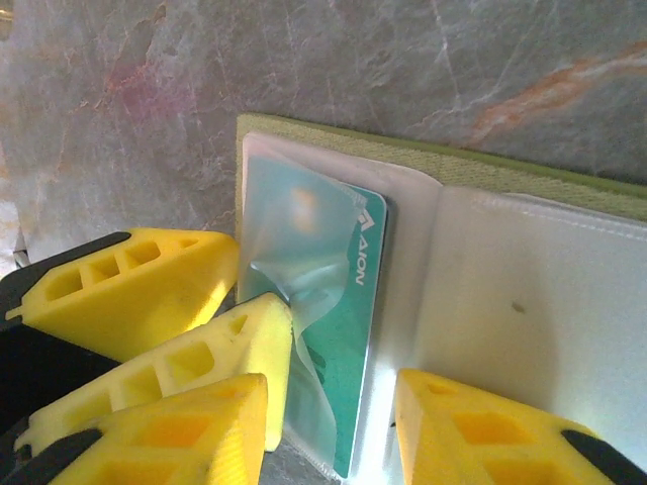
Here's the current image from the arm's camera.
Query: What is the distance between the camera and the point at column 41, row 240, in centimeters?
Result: The depth is 39.3 cm.
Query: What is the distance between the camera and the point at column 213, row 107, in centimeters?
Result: The depth is 13.8 cm.
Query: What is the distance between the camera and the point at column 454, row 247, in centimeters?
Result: The depth is 7.9 cm.
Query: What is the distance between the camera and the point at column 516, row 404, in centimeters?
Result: The depth is 7.2 cm.
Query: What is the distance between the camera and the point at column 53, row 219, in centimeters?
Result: The depth is 33.8 cm.
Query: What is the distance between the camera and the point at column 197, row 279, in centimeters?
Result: The depth is 12.9 cm.
